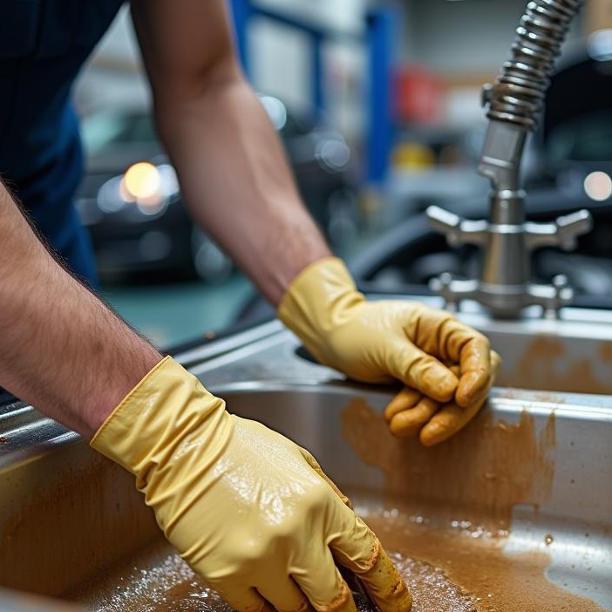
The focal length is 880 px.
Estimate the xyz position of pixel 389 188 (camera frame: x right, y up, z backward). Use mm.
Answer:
(806, 1133, -8626)

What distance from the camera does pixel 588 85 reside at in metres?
3.57

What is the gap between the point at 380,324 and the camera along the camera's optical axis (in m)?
1.03

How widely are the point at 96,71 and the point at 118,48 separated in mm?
453

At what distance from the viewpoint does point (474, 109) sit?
1501 cm

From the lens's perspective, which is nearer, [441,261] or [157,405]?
[157,405]

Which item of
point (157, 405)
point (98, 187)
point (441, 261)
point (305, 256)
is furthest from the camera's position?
point (98, 187)

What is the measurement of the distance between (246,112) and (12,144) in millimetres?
331

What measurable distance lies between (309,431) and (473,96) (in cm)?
1501

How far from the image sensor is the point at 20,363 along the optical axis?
2.25 feet

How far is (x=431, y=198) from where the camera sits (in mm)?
9215

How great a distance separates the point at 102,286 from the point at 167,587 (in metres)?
4.57

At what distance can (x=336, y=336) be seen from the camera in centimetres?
105

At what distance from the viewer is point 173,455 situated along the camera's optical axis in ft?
2.33

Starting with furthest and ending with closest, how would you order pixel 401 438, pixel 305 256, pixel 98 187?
pixel 98 187
pixel 305 256
pixel 401 438

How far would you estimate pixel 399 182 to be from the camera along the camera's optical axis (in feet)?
31.3

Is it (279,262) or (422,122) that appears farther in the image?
(422,122)

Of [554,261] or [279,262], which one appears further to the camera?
[554,261]

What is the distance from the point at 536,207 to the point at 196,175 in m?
0.89

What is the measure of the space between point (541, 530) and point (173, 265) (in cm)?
433

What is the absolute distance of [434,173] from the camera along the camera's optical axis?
9.41 meters

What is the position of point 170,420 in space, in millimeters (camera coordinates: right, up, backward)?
(-111, -94, -717)

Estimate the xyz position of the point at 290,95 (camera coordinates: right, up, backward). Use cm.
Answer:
(-19, 266, -1129)
